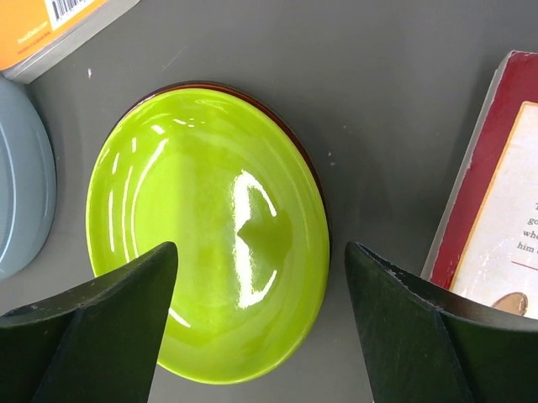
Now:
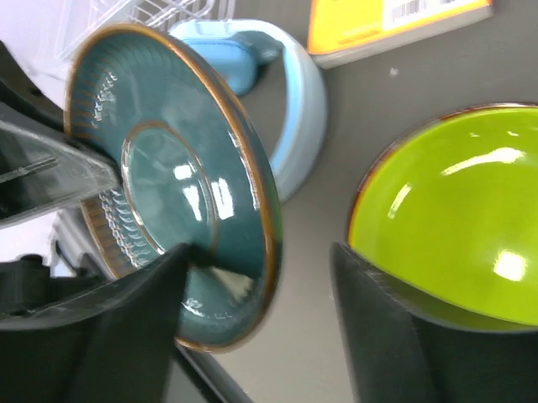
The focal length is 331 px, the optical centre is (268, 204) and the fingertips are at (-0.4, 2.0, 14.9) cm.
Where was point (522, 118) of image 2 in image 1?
[156, 108]
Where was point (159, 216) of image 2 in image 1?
out of view
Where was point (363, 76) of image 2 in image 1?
[65, 83]
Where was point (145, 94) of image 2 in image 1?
out of view
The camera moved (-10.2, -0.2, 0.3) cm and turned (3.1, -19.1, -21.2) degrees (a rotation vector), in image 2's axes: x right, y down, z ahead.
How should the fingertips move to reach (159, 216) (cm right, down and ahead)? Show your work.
Match in image 1: out of view, so can't triangulate
Estimated depth ≈ 15.3 cm
Right of the camera = (x − centre x) × depth / focal length = (159 − 268) × 15.3 / 331 = -5.0 cm
Down from the camera = (y − centre y) × depth / focal length = (216 − 204) × 15.3 / 331 = 0.6 cm
From the fingertips = (right, down, depth) − fingertips = (-5.0, 0.6, 15.3) − (-0.4, 2.0, 14.9) = (-4.6, -1.4, 0.4) cm
Between the fingers? maybe
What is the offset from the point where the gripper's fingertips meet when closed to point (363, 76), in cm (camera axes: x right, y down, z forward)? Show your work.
Match in image 1: (65, 83)
Lens distortion: small
With the camera's turn undone = (65, 83) rotated by (-3.1, 19.1, 21.2) degrees = (240, 76)
Disparity in x = 240 − 363 = -123 px
Pixels from centre = 240 − 268 = -28 px
Depth = (focal length × move right − pixels from centre × move ahead) / disparity = (331 × (-10.2) − (-28) × 0.3) / (-123) = (-3376.2 − (-8.4)) / (-123) = -3367.8 / (-123) = 27.4 cm
Right of the camera = (x − centre x) × depth / focal length = (363 − 268) × 27.4 / 331 = 7.9 cm
Down from the camera = (y − centre y) × depth / focal length = (76 − 204) × 27.4 / 331 = -10.6 cm
From the fingertips = (right, down, depth) − fingertips = (7.9, -10.6, 27.4) − (-0.4, 2.0, 14.9) = (8.3, -12.6, 12.5) cm
Between the fingers? no
